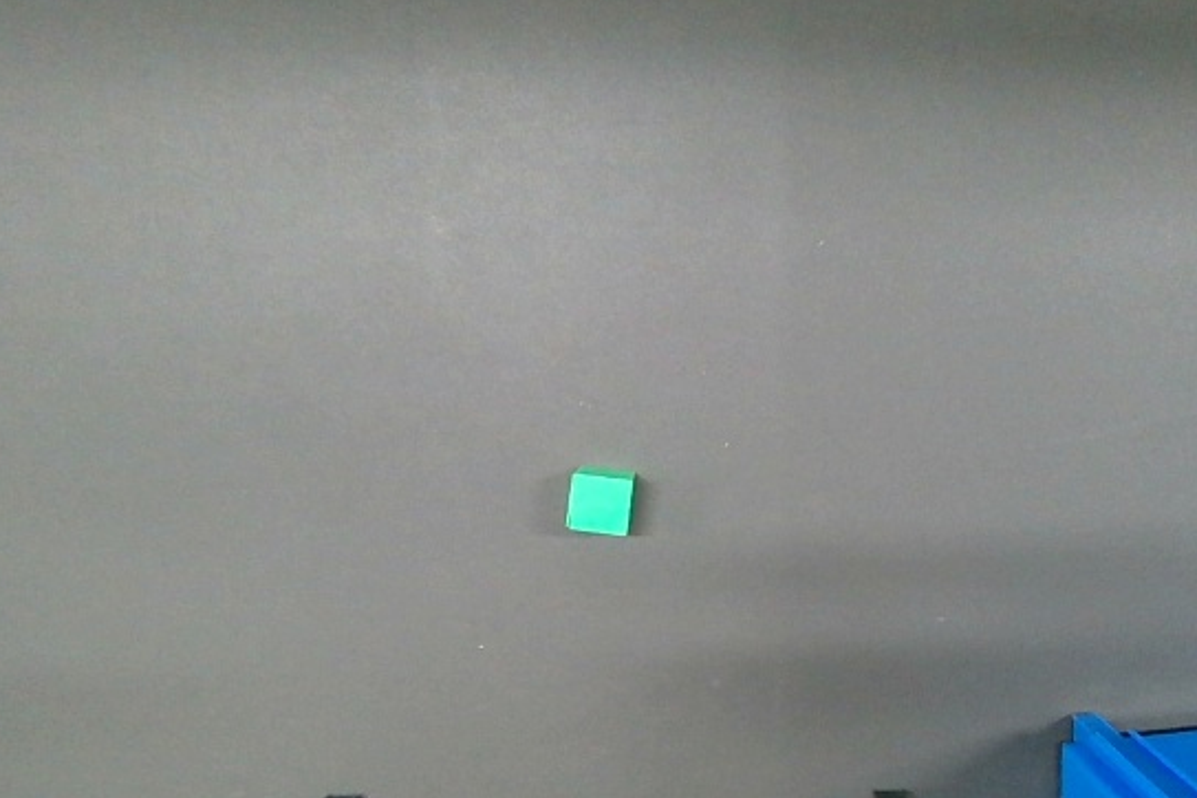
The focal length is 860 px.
the green cube width across ... 1.5 in
depth reading for the green cube ... 20.6 in
